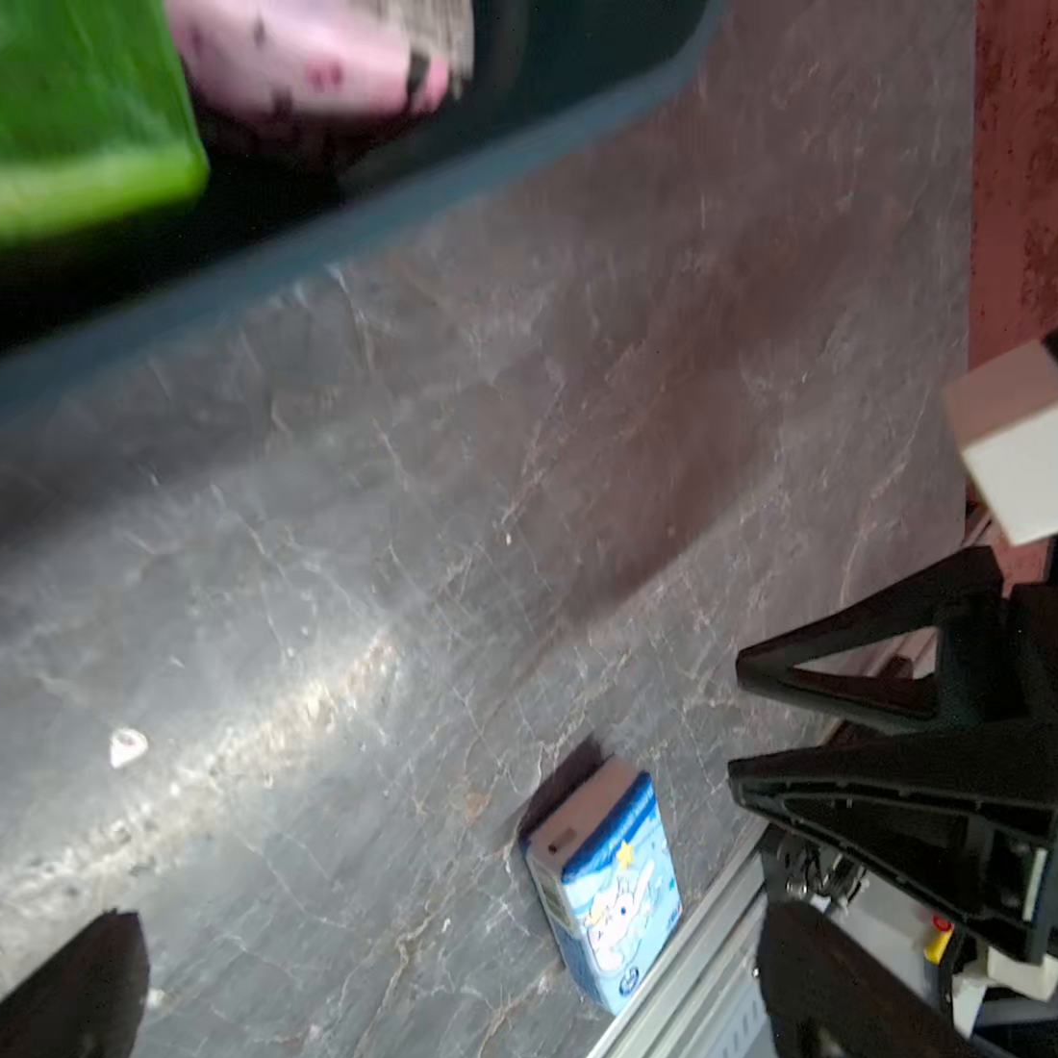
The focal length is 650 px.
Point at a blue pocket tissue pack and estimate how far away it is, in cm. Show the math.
Location: (599, 859)
Edge pixels: (576, 790), (647, 972)
Size in pixels = √((647 − 576)² + (972 − 790)²) = 195 px
Actual size ≈ 7.5 cm
Depth = focal length × actual size / size in pixels = 650 × 7.5 / 195 = 25.0 cm
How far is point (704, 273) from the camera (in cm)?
26.9
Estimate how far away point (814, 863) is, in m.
0.388
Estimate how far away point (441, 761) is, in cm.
21.3
